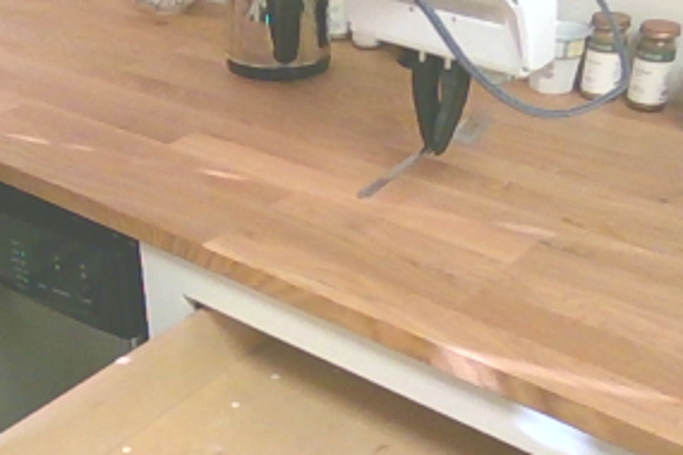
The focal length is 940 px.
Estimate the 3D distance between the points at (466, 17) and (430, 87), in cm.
8.1
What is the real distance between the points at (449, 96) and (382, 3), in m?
0.101
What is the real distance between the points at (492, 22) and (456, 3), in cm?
3.8
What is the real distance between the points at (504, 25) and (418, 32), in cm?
8.7
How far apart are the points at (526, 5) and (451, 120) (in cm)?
14.6
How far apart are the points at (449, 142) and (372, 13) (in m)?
0.135
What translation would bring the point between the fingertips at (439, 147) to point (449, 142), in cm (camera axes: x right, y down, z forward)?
0.7, -0.3, -0.9
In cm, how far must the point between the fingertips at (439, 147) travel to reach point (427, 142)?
1.4
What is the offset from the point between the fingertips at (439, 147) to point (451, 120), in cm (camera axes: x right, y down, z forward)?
0.6, -1.9, -2.8
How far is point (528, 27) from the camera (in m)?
0.722
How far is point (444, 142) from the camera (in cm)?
85.1
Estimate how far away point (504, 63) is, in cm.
75.6
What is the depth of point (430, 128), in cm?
85.1
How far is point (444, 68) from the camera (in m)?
0.810
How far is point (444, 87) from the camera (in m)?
0.819
